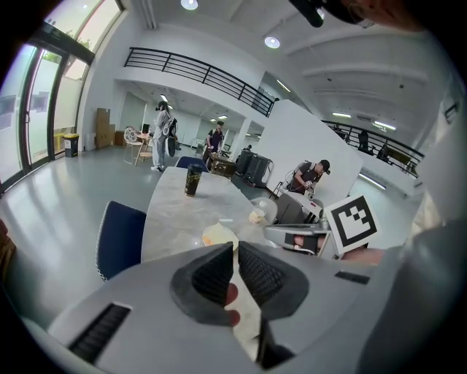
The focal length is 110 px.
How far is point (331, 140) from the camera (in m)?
2.076
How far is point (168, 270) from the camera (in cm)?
5.3
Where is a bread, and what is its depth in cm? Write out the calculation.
Location: (217, 234)
Edge pixels: (203, 232), (238, 239)
Apparent size = sqrt((238 - 203)^2 + (239 - 232)^2) = 36 px
Actual size ≈ 15.0 cm
Depth = focal length * actual size / apparent size = 110 * 15.0 / 36 = 45.8 cm
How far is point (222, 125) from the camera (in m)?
2.743
